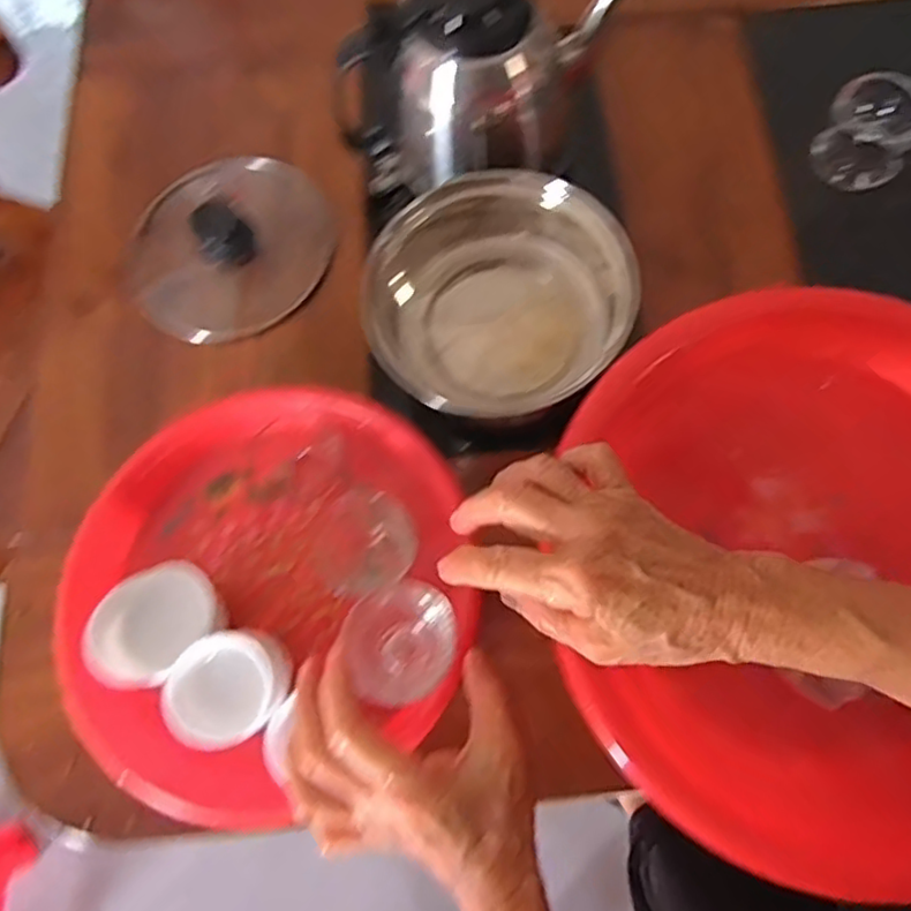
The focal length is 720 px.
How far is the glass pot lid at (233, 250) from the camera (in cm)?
55.3
